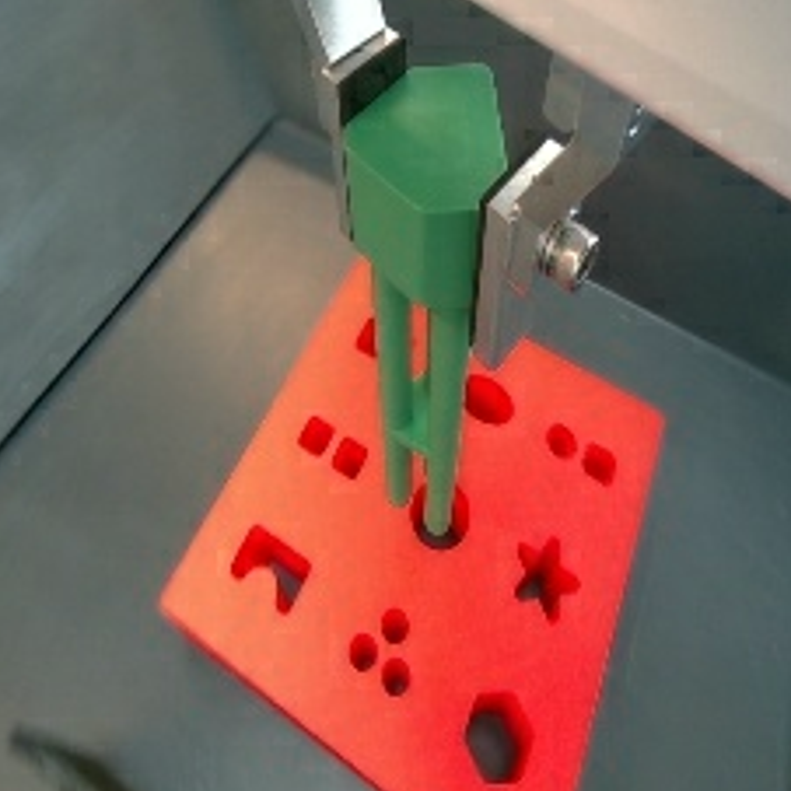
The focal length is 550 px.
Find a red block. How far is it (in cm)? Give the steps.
Location: (463, 680)
Edges: (243, 455), (605, 652)
Size in the image = sqrt((605 - 243)**2 + (652 - 455)**2) = 412 px
Physical size ~ 22.9 cm
Distance = focal length * physical size / size in the image = 550 * 22.9 / 412 = 30.6 cm
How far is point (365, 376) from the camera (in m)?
0.368
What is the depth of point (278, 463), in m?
0.341
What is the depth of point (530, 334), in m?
0.446
